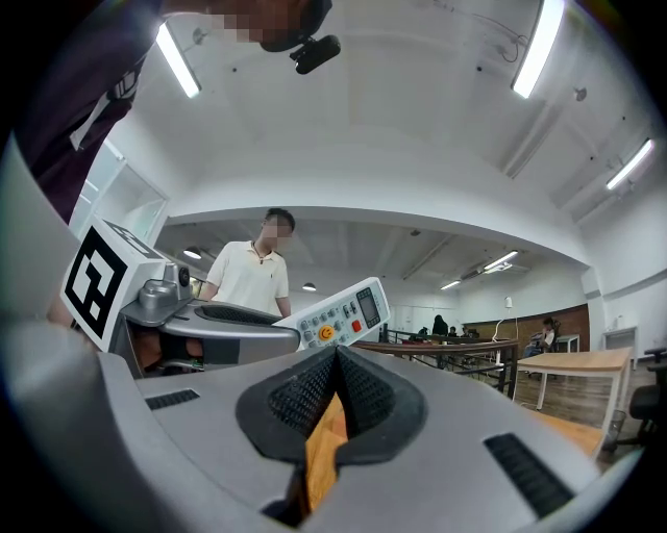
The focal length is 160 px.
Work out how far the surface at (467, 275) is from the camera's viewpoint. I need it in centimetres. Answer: 455.2 centimetres
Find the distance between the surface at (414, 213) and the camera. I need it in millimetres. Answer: 1520 millimetres
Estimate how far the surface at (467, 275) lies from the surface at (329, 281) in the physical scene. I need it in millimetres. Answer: 5297 millimetres
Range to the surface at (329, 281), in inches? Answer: 262.4 inches
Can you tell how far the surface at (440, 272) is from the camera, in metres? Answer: 5.685 metres
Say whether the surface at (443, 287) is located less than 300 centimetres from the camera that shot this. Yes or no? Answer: no
